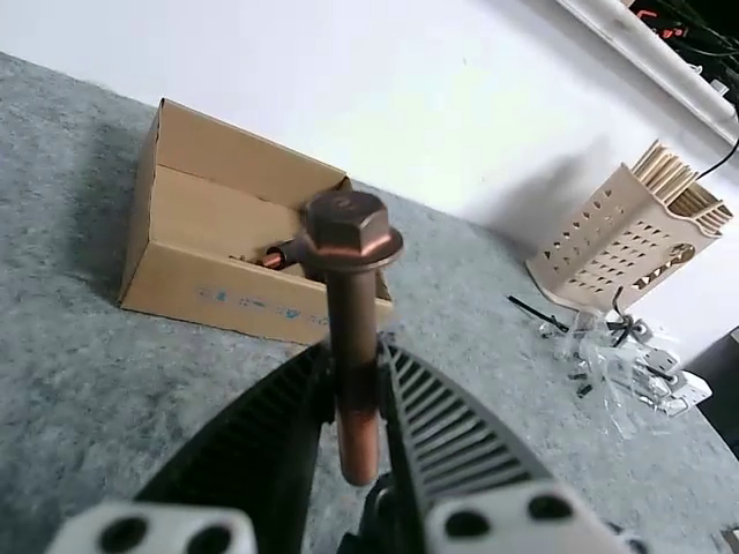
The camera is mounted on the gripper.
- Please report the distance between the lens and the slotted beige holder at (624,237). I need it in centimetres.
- Roughly 55.5 centimetres.
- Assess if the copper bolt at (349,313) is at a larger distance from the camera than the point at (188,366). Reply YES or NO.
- NO.
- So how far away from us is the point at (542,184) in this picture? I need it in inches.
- Roughly 25.1 inches.
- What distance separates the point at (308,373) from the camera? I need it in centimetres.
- Roughly 12.3 centimetres.
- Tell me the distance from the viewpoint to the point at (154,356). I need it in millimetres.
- Roughly 267 millimetres.
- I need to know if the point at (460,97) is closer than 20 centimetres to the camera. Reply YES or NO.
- NO.
